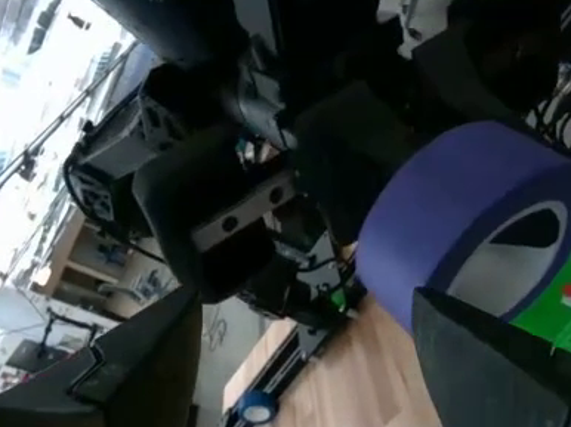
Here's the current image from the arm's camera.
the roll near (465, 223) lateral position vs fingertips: right by 0.030 m
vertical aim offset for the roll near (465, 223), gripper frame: up by 0.021 m
